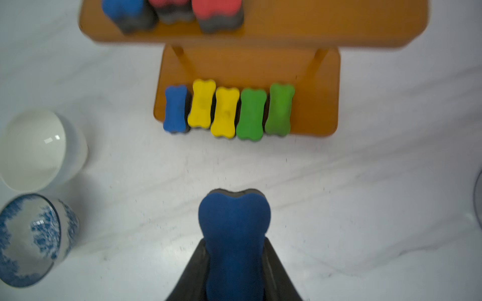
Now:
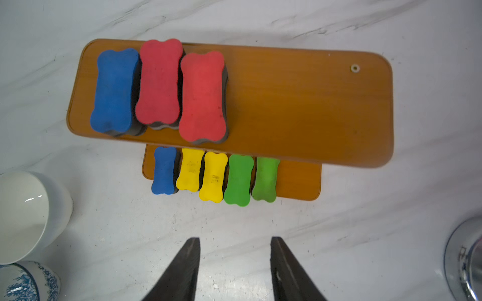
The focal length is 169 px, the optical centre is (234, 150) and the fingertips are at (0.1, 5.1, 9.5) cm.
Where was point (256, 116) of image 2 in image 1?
[273, 3]
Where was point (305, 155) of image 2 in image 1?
[325, 33]
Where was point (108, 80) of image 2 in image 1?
out of view
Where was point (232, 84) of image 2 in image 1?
out of view
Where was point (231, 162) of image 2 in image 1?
[242, 97]
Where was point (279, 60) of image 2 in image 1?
out of view
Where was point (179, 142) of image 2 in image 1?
[192, 32]
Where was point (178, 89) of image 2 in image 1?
out of view
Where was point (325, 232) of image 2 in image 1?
[342, 170]
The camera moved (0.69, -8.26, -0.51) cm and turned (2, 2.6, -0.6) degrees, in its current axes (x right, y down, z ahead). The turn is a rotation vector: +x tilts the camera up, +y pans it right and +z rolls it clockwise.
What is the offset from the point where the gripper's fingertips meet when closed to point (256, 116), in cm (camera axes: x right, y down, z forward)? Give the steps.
Same point in image 1: (273, 3)
Lens distortion: small
Corrected for the turn = (273, 3) rotated by (-2, -2.6, 0.6) degrees = (265, 15)
Disparity in y = 15 − 116 = -101 px
Pixels from centre = 15 − 150 = -135 px
Depth = (focal length × move down − pixels from centre × move ahead) / disparity = (169 × (-8.26) − (-135) × (-0.51)) / (-101) = (-1395.94 − 68.85) / (-101) = -1464.79 / (-101) = 14.5 cm
Right of the camera ≈ 1.9 cm
Down from the camera ≈ -2.7 cm
From the fingertips = (right, down, depth) − fingertips = (1.9, -2.7, 14.5) − (0.1, 5.1, 9.5) = (1.8, -7.8, 5.0) cm
Would the fingertips close on that exact spot? no
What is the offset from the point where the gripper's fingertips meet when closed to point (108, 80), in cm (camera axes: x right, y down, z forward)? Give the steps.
Same point in image 1: out of view, so can't triangulate
Depth ≈ 14.5 cm
Right of the camera ≈ -10.9 cm
Down from the camera ≈ -5.6 cm
From the fingertips = (right, down, depth) − fingertips = (-10.9, -5.6, 14.5) − (0.1, 5.1, 9.5) = (-11.0, -10.7, 5.0) cm
Would the fingertips close on that exact spot? no
